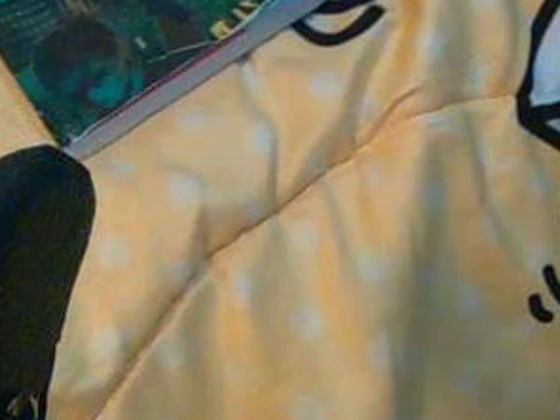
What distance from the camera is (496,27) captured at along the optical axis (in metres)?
0.263

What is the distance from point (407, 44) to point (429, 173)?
4.4cm

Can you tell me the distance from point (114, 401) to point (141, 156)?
0.075 metres

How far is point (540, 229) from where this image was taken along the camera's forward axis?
10.75 inches

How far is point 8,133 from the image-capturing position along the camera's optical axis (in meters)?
0.249

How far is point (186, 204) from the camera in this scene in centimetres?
24.4

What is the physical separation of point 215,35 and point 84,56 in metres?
0.045

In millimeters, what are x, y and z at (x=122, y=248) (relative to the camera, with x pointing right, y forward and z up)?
(-48, 239, -11)

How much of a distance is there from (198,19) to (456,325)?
5.26 inches

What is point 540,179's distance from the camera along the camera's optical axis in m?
0.270

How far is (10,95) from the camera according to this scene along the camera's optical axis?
254mm

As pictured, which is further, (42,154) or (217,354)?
(217,354)

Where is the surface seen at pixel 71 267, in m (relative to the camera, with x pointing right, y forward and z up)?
(-0.026, 0.097, -0.007)

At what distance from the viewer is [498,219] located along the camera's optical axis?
0.266 meters

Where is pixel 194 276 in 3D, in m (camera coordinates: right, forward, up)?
(-0.026, 0.243, -0.020)

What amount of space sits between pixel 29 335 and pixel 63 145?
6.74 inches

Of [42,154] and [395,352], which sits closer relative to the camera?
[42,154]

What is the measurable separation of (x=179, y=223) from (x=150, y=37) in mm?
64

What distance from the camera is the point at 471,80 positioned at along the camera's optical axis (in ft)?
0.855

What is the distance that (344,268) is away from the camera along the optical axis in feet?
0.814
